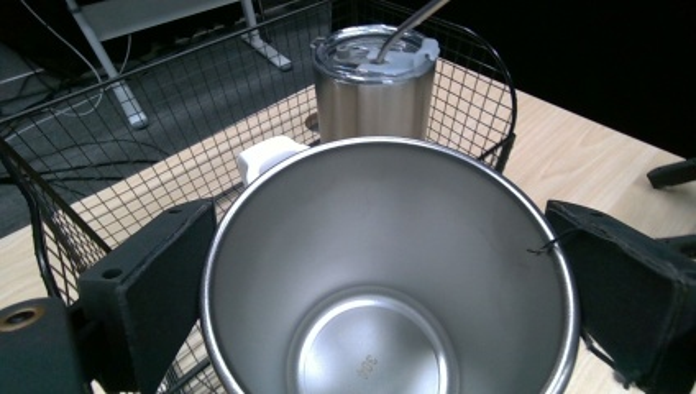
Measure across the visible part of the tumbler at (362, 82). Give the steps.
True size ≈ 7.9 cm
Edges: (316, 83), (433, 81)
Apparent size = √((433 − 316)² + (83 − 81)²) = 117 px
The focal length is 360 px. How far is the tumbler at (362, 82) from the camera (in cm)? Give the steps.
Distance = focal length × true size / apparent size = 360 × 7.9 / 117 = 24.3 cm
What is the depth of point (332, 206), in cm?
11.1
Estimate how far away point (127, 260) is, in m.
0.064
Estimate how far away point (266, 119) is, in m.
0.503
